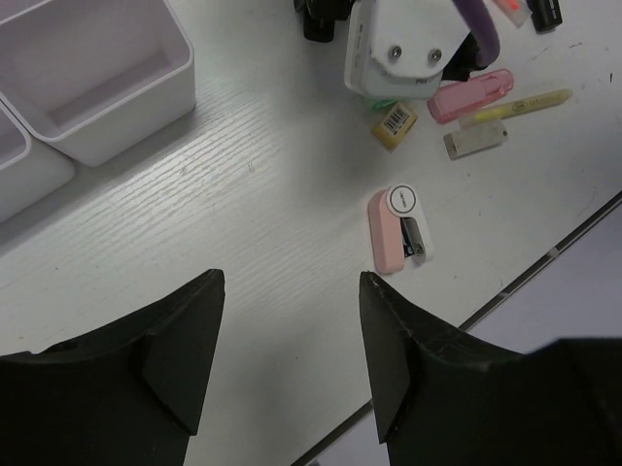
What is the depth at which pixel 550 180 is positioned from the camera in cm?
35.0

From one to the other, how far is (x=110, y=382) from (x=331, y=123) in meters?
0.271

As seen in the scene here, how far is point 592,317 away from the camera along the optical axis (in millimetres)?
352

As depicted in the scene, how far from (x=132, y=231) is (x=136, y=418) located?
0.704 feet

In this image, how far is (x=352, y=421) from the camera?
0.977 feet

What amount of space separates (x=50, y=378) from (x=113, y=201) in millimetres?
241

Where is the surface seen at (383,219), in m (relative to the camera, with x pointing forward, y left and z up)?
(0.285, -0.060, 0.013)

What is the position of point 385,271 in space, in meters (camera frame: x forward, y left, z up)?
(0.294, -0.063, -0.027)

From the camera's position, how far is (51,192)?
25.6 centimetres

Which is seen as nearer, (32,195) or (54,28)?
(54,28)

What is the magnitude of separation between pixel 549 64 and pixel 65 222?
433 mm

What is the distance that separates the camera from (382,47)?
16.0 centimetres

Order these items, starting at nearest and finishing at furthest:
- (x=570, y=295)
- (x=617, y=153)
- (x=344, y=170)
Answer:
(x=344, y=170)
(x=570, y=295)
(x=617, y=153)

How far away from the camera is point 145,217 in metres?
0.269

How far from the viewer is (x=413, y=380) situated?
73 millimetres

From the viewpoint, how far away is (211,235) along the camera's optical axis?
279 mm

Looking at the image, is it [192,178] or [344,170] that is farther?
[344,170]
